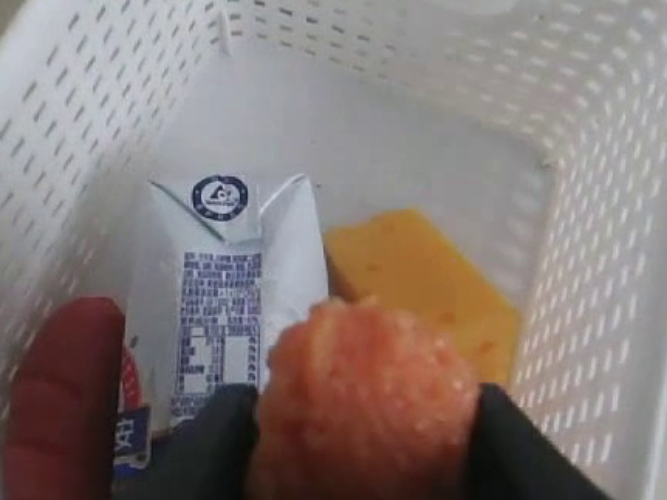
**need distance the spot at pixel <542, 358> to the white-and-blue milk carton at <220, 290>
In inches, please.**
~3.5 inches

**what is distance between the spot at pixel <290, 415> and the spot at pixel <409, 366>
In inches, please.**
~0.7 inches

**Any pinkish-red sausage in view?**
Yes

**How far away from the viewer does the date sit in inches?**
I can't find the date in this picture.

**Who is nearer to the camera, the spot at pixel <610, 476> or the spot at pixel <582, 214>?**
The spot at pixel <610, 476>

